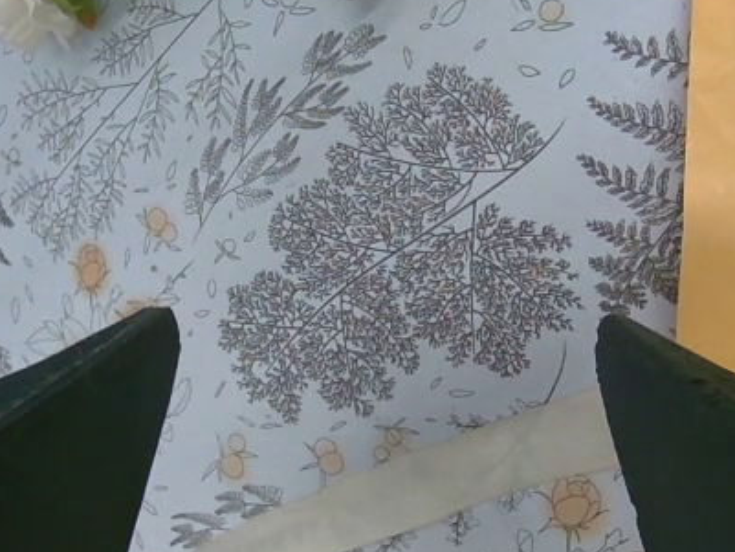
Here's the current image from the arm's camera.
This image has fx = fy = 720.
I'd like the distance from the camera to the spot at pixel (609, 409).
about 142 millimetres
Is the spot at pixel (433, 461) nearer the camera than the spot at pixel (677, 318), or is it the reverse?
the spot at pixel (677, 318)
So how far away from us is the spot at pixel (160, 253) in this picture?
about 301 millimetres
Work out how far the spot at pixel (459, 507) is from the camera's viewpoint.
about 262 millimetres
Tell me the distance from the camera to the spot at pixel (460, 523).
about 263 millimetres
From where this photo was taken, how far away is the spot at pixel (409, 96)?
about 243 millimetres
What is the direct line distance between the spot at pixel (160, 253) and the spot at pixel (609, 409)?
about 211 millimetres
